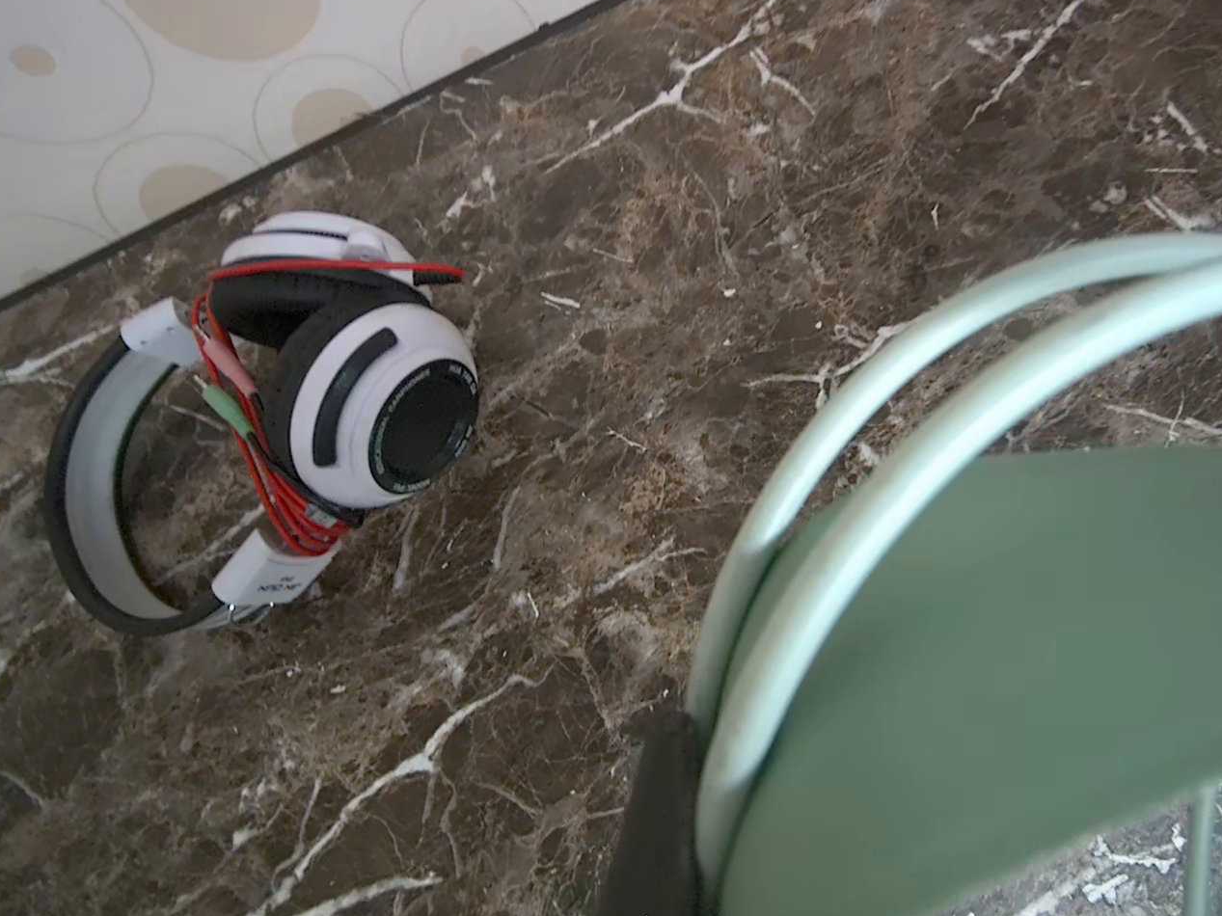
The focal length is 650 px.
Operator: Measure the white headphones for me, longest side. Give it in mm. Format: JSON
Robot: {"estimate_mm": 233}
Operator: How far is the white headphones from me, looking through this camera, in mm? Format: JSON
Robot: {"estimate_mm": 283}
